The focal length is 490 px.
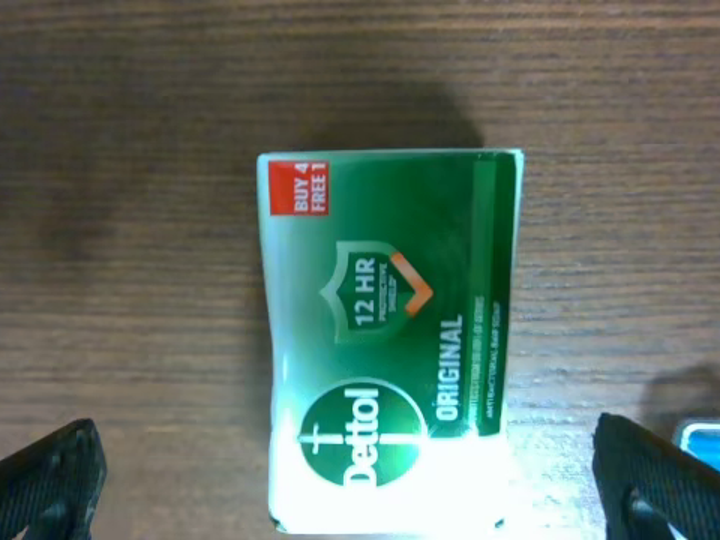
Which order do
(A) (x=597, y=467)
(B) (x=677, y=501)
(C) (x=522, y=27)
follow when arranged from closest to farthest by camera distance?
(B) (x=677, y=501)
(A) (x=597, y=467)
(C) (x=522, y=27)

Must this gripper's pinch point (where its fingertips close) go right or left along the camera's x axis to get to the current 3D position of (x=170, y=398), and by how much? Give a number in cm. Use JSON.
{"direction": "left", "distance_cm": 5.0}

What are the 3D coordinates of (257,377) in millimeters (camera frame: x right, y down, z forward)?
(-29, 30, 137)

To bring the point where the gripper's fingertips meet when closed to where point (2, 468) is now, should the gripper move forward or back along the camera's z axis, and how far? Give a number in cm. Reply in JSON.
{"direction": "back", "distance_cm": 2.5}

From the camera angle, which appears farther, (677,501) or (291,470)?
(291,470)

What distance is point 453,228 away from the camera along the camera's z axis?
103 mm

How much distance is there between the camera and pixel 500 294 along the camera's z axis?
4.18 inches

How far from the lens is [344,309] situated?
4.12 inches

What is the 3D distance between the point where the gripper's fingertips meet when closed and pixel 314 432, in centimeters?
1.5

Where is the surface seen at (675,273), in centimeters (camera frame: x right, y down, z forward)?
(8.7, 0.1, 13.9)

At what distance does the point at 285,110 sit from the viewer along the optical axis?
0.416 ft

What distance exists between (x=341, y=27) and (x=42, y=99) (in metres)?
0.080

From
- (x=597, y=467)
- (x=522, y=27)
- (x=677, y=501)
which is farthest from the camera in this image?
(x=522, y=27)

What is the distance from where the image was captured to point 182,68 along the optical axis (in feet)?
0.405

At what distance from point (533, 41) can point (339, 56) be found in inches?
1.98

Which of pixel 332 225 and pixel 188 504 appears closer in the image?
pixel 332 225

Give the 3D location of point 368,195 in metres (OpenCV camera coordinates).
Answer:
(0.002, -0.015, 0.101)

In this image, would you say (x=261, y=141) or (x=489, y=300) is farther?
(x=261, y=141)

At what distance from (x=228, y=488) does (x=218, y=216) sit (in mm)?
80

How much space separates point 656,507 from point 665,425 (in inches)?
3.08

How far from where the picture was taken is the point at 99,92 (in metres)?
0.123

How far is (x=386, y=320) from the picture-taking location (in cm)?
10.5

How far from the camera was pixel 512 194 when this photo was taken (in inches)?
4.11

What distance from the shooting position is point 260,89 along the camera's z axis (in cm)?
12.6

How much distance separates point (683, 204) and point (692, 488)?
0.091m

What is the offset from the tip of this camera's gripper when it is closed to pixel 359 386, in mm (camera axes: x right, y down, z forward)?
(5, -9, 13)

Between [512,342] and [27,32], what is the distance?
153 millimetres
